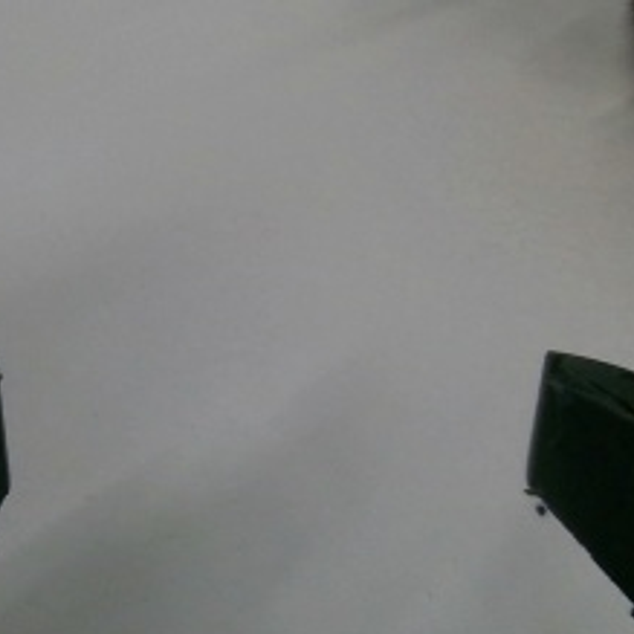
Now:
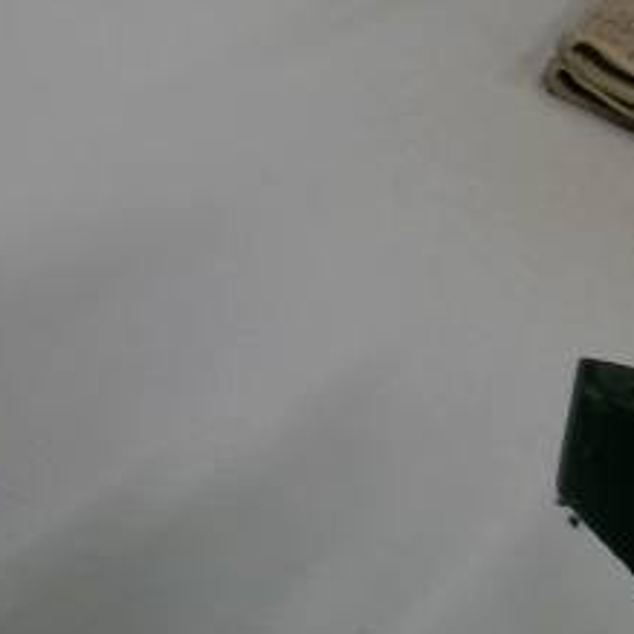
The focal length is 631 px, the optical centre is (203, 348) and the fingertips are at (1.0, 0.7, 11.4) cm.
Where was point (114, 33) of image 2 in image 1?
[152, 30]
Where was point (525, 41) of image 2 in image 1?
[553, 39]
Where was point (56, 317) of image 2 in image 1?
[83, 311]
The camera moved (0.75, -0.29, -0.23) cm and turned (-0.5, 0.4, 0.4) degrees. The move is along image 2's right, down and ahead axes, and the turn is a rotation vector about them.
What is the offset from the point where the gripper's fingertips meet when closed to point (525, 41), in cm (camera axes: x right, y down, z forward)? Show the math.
In image 1: (553, 39)
Lens distortion: small
With the camera's turn undone = (553, 39) rotated by (0.5, -0.4, -0.4) degrees = (547, 31)
Disparity in x = 547 - 525 = 22 px
Pixels from centre = 547 - 203 = 344 px
Depth = (focal length * move right - pixels from centre * move ahead) / disparity = (631 * 0.75 - 344 * (-0.23)) / 22 = (473.25 - (-79.12)) / 22 = 552.37 / 22 = 25.1 cm
Right of the camera: about 13.0 cm
Down from the camera: about -12.3 cm
Offset = (right, down, depth) - fingertips = (13.0, -12.3, 25.1) - (1.0, 0.7, 11.4) = (12.0, -13.0, 13.7) cm
Between the fingers? no
